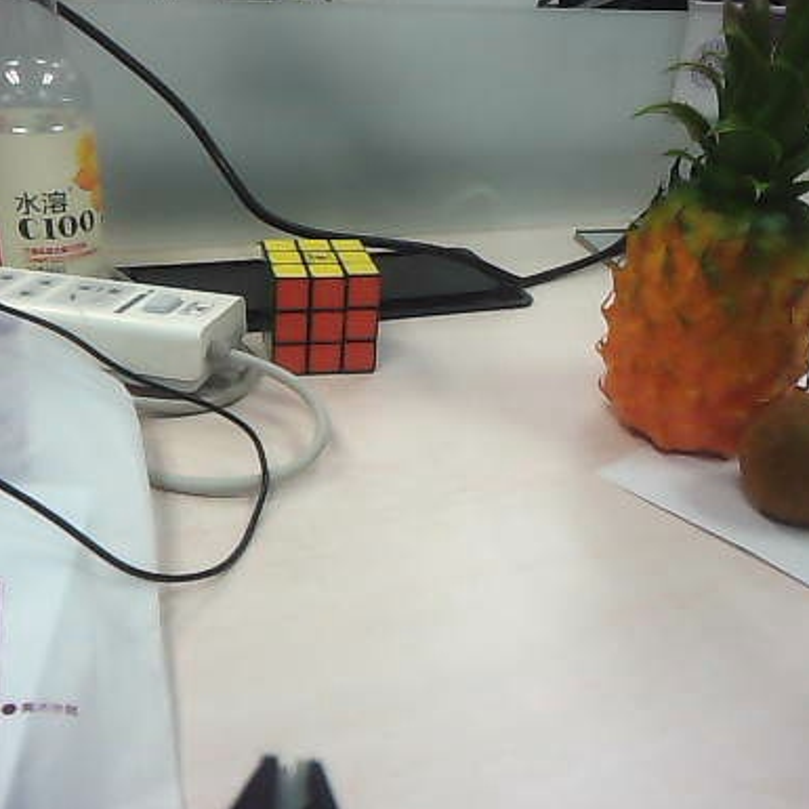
In gripper-forward terms, how far away is the orange-yellow pineapple @ (713, 320) from the tips? Roughly is fine.
=> 32 centimetres.
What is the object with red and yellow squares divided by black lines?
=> A Rubik's cube
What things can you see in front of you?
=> I can see a bottle, a power strip, a puzzle cube, a flat black object, cables, a pineapple, a brown fruit, paper and a white bag or sheet.
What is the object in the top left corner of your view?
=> A drink bottle
Where's the orange-yellow pineapple @ (713, 320) relative to the claw, left or right?
=> Right.
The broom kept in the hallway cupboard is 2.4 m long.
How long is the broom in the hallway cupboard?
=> 2.4 m
